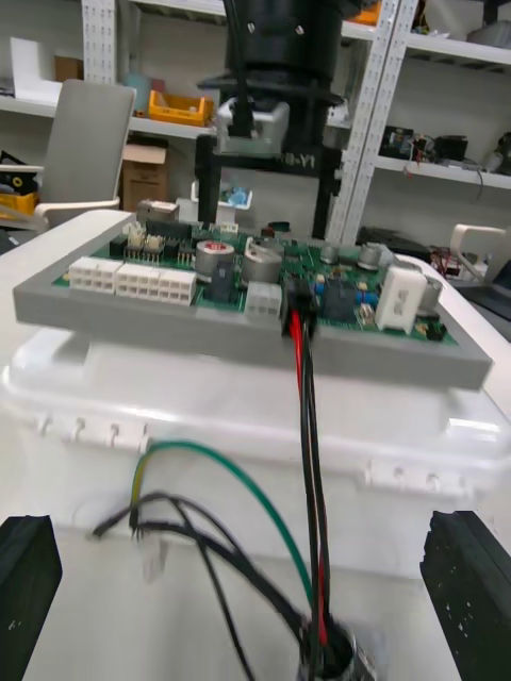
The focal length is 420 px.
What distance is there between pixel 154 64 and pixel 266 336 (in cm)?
272.3

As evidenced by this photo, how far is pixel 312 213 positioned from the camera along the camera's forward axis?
2723mm

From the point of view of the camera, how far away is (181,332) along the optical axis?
0.17 meters

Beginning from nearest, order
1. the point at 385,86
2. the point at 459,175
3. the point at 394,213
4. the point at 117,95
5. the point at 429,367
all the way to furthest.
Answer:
the point at 429,367, the point at 117,95, the point at 385,86, the point at 459,175, the point at 394,213

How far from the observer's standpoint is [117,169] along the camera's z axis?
111.6 centimetres

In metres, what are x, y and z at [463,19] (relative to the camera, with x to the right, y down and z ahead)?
(1.135, -1.716, 2.216)

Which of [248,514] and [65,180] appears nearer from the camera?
[248,514]

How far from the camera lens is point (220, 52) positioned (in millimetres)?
2301

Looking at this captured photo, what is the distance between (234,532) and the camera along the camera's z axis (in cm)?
22.4

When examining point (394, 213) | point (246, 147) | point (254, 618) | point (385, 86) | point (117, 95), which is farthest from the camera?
point (394, 213)

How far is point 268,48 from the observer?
28.5cm

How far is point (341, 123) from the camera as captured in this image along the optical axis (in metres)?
2.27

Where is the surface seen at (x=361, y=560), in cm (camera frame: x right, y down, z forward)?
(6.1, 12.3, 23.0)

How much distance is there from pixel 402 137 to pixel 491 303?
1275mm

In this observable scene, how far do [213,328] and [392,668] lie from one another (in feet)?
0.59

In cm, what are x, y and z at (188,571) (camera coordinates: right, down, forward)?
(-3.3, 12.4, 22.0)

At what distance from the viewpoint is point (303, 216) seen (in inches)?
107.61

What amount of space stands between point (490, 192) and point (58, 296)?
3029 mm

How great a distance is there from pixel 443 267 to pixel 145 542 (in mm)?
2696

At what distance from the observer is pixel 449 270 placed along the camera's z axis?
256.0 centimetres

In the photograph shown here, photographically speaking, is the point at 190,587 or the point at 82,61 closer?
the point at 190,587

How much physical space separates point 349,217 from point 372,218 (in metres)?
0.35

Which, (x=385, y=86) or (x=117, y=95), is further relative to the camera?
(x=385, y=86)
